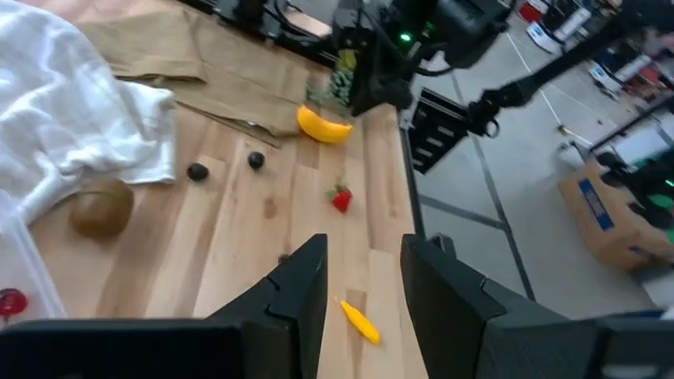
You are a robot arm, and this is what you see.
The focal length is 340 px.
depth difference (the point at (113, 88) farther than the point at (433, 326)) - 0.335 meters
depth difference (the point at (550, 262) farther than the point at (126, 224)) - 2.205 meters
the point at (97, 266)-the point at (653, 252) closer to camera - the point at (97, 266)
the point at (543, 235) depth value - 2.746 meters
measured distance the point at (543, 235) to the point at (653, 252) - 1.017 meters
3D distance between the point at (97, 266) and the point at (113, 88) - 0.218 meters
